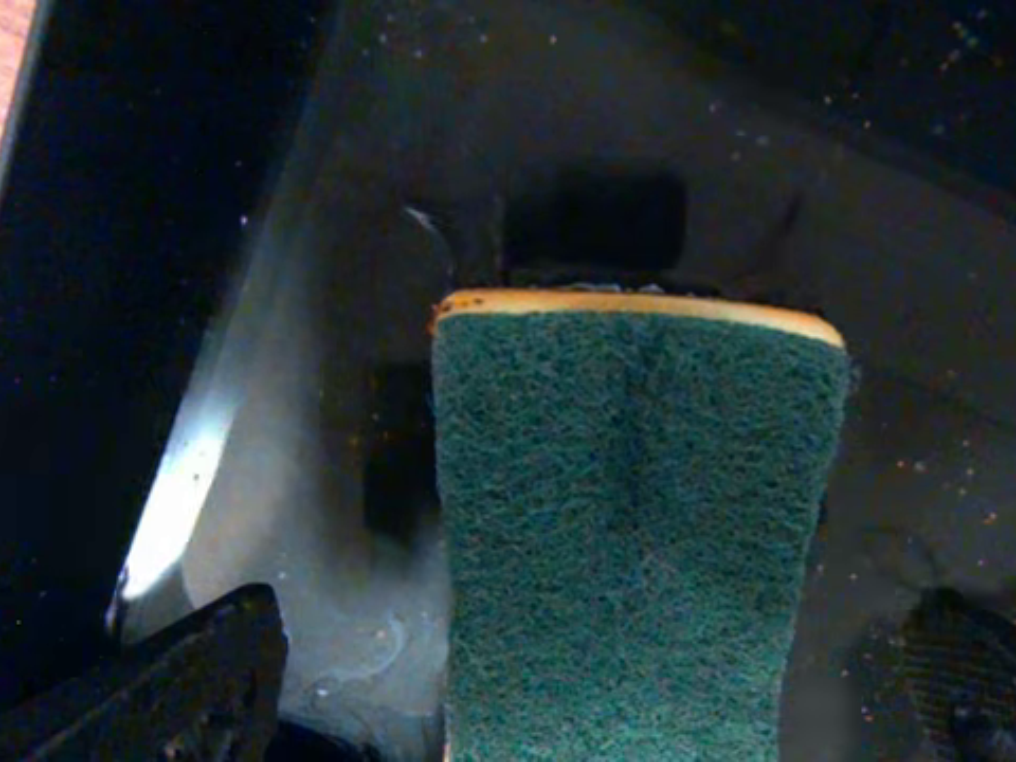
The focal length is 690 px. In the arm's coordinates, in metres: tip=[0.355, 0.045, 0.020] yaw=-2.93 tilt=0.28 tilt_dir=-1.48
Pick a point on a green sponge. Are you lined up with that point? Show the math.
Green sponge: at (640, 424)
Going straight down, the gripper lands at: (587, 621)
Offset right in the picture ≈ 0.006 m
Offset up in the picture ≈ 0.028 m
Picture right, in the arm's axes = (cos(yaw), sin(yaw)) = (cos(-2.93), sin(-2.93)) = (-0.978, -0.210)
Picture up, in the arm's axes = (-sin(yaw), cos(yaw)) = (0.210, -0.978)
Move = offset right × picture right + offset up × picture up = 0.006 × (-0.978, -0.210) + 0.028 × (0.210, -0.978) = (0.000, -0.029) m
New position = tip + move = (0.355, 0.045) + (0.000, -0.029) = (0.355, 0.016) m
Length of the move = √(0.000² + (-0.029)²) = 0.029 m
Lined up (within 0.02 m)? 0.029 ≥ 0.02, so no
